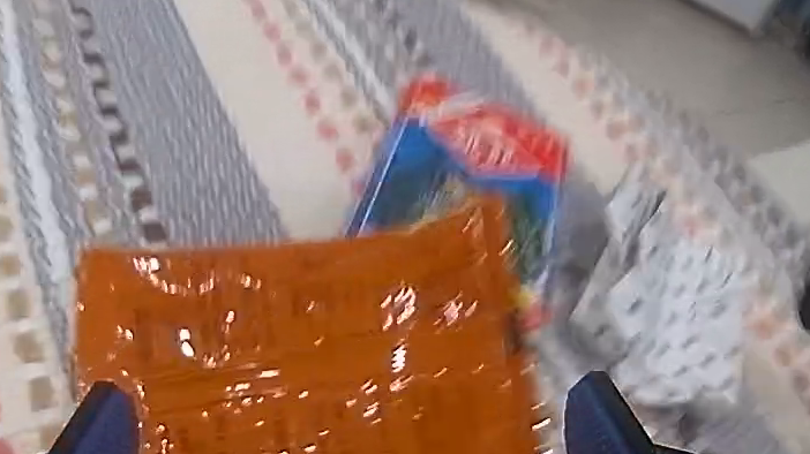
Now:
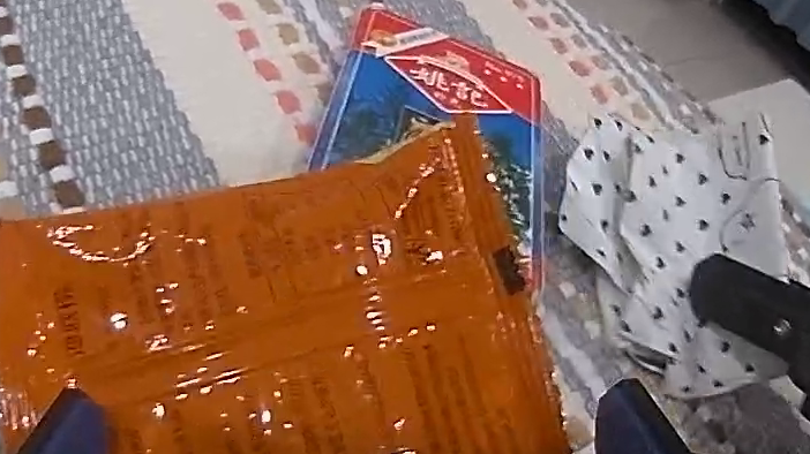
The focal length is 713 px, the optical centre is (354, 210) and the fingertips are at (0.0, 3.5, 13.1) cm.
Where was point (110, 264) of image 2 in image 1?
[182, 295]
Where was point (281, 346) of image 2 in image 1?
[313, 374]
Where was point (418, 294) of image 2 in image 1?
[434, 344]
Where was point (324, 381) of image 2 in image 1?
[343, 406]
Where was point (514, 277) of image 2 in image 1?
[517, 337]
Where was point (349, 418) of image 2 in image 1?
[359, 438]
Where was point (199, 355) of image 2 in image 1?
[245, 374]
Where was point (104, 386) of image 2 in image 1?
[164, 392]
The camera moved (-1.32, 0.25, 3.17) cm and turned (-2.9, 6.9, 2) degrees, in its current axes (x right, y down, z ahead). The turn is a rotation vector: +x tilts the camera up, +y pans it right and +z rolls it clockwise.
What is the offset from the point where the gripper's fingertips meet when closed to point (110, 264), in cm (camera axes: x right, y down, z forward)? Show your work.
Match in image 1: (182, 295)
Lens distortion: too large to triangulate
Estimated depth ≈ 12.8 cm
Right of the camera ≈ -4.6 cm
Down from the camera ≈ 1.0 cm
Offset = (right, down, depth) − fingertips = (-4.6, 1.0, 12.8) − (0.0, 3.5, 13.1) = (-4.6, -2.5, -0.3) cm
If I closed now, would that point be between the fingertips? no
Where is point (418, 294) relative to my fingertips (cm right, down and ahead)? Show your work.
Match in image 1: (434, 344)
Lens distortion: small
Corrected for the turn = (434, 344) rotated by (2.9, -6.9, -2) degrees = (351, 305)
Disparity in x = 351 − 418 = -67 px
Pixels from centre = 351 − 354 = -3 px
Depth = (focal length × move right − pixels from centre × move ahead) ÷ disparity = (713 × (-1.32) − (-3) × 3.17) ÷ (-67) = (-941.16 − (-9.51)) ÷ (-67) = -931.65 ÷ (-67) = 13.9 cm
Right of the camera = (x − centre x) × depth ÷ focal length = (418 − 354) × 13.9 ÷ 713 = 1.2 cm
Down from the camera = (y − centre y) × depth ÷ focal length = (294 − 210) × 13.9 ÷ 713 = 1.6 cm
Offset = (right, down, depth) − fingertips = (1.2, 1.6, 13.9) − (0.0, 3.5, 13.1) = (1.2, -1.9, 0.8) cm
If I closed now, would that point be between the fingertips? maybe
